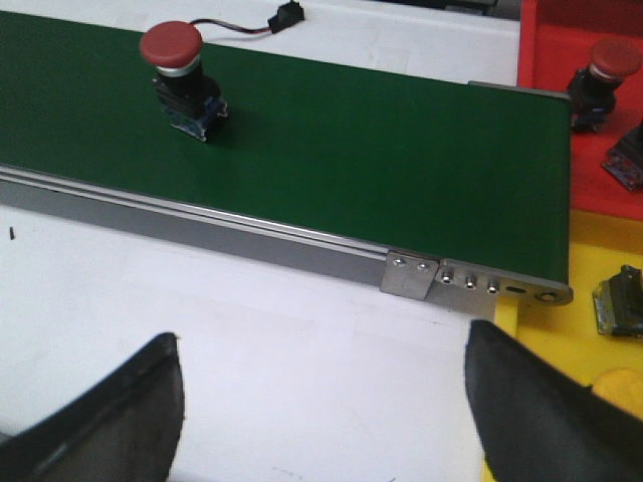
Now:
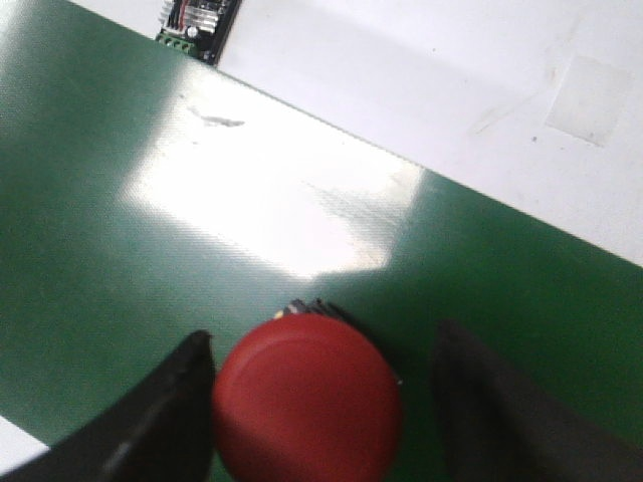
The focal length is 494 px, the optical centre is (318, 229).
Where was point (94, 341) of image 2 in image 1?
[170, 152]
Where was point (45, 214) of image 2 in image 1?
[134, 109]
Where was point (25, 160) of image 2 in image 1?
[119, 91]
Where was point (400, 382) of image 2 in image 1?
on the gripper
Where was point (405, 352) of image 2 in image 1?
on the gripper
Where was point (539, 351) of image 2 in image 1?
[378, 112]
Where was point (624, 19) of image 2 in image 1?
[400, 29]
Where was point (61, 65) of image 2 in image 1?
[131, 53]
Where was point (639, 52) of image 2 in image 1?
[410, 40]
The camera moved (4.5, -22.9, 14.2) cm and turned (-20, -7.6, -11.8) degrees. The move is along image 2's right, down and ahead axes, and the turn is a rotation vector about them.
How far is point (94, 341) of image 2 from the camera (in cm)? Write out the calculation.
Same point in image 1: (170, 152)
Lens distortion: small
Without the rotation = (170, 152) rotated by (20, 7.6, 11.8) degrees = (264, -63)
Shift in y = -63 - 341 = -404 px
Pixels from centre = -63 - 229 = -292 px
Depth = (focal length * move down - pixels from centre * move ahead) / shift = (494 * (-22.9) - (-292) * 14.2) / (-404) = (-11312.6 - (-4146.4)) / (-404) = -7166.2 / (-404) = 17.7 cm
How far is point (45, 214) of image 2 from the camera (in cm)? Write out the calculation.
Same point in image 1: (134, 109)
Lens distortion: small
Without the rotation = (134, 109) rotated by (20, 7.6, 11.8) degrees = (231, -125)
Shift in y = -125 - 214 = -339 px
Pixels from centre = -125 - 229 = -354 px
Depth = (focal length * move down - pixels from centre * move ahead) / shift = (494 * (-22.9) - (-354) * 14.2) / (-339) = (-11312.6 - (-5026.8)) / (-339) = -6285.8 / (-339) = 18.5 cm
